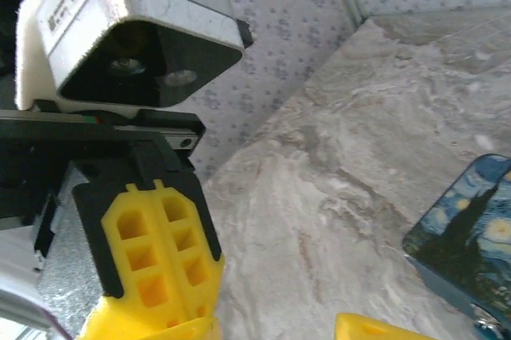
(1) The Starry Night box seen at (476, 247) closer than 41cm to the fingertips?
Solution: yes
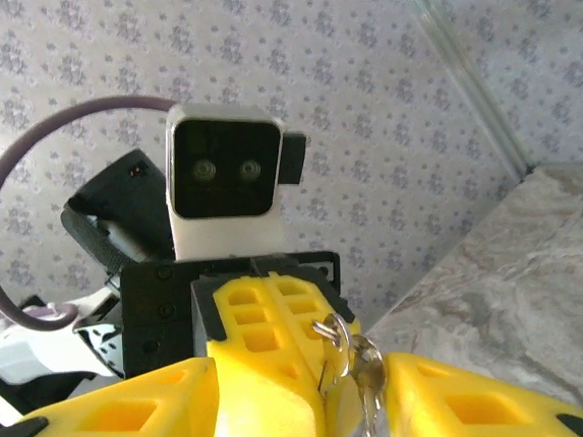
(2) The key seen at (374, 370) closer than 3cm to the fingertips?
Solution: yes
